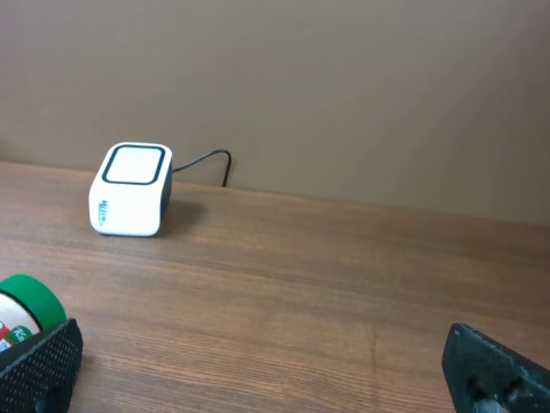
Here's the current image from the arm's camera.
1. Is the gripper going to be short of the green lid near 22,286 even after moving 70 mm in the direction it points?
Yes.
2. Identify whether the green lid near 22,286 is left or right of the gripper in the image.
Left.
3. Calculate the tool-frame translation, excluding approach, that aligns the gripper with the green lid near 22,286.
185 mm to the left, 106 mm down.
